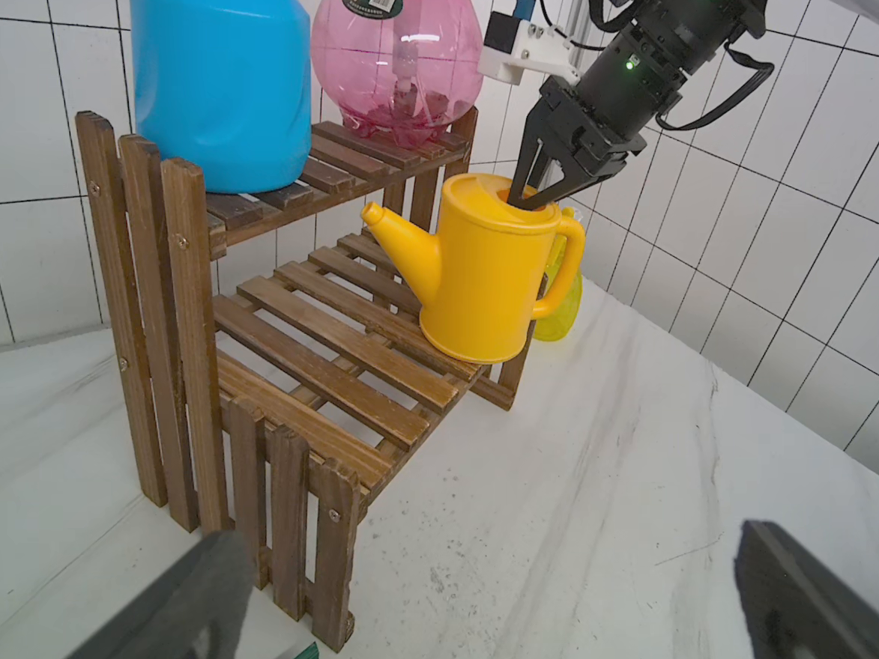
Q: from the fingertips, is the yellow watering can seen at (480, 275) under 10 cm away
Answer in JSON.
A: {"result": false}
